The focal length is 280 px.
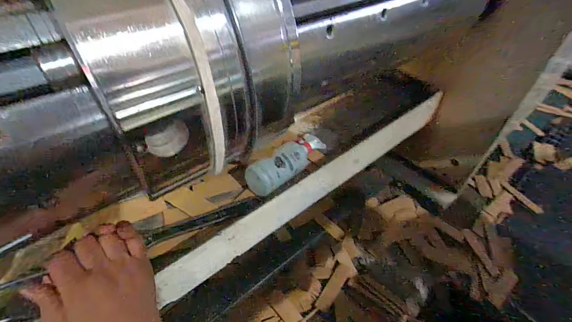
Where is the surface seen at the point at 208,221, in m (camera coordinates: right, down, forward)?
(-0.148, 0.116, 0.534)

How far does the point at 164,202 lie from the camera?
0.55 metres

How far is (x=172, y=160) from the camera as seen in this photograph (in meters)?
0.29

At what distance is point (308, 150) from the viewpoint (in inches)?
25.12

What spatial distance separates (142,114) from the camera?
0.27m

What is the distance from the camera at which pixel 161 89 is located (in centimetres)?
27.0

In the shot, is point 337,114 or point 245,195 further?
point 337,114

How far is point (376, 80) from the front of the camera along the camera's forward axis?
2.121 feet

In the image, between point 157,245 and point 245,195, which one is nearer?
point 157,245

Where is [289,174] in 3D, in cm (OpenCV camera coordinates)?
(0.7, 2.7, 56.9)

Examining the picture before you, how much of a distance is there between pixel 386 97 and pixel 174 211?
51.1 cm

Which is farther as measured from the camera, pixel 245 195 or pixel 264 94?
pixel 245 195

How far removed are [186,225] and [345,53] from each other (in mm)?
541

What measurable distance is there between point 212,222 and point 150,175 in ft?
0.89

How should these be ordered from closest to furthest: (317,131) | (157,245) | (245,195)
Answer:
(157,245) → (245,195) → (317,131)

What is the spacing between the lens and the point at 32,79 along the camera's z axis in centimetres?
18.4

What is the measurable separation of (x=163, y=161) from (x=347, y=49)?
0.56m

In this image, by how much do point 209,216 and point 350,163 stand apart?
1.211 ft

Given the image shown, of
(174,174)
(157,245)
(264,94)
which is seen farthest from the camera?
(157,245)

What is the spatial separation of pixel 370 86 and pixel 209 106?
51.7 cm

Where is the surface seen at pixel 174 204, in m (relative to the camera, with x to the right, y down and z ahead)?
(-0.221, 0.085, 0.552)

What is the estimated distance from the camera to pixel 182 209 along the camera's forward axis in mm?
546

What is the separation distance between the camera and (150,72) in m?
0.26
